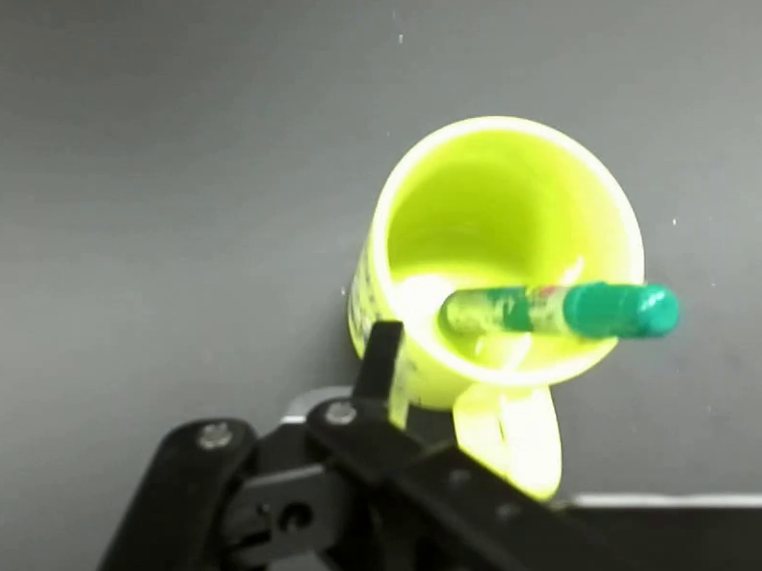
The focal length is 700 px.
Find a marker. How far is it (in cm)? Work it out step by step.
Pixel: (560, 311)
Edges: (558, 285), (558, 335)
Span in pixels = 335 − 285 = 50 px
Real span ≈ 1.4 cm
Depth = focal length × real span / span in pixels = 700 × 1.4 / 50 = 19.6 cm
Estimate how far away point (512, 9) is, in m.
0.35
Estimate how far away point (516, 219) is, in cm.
25.9
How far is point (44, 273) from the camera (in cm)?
26.3
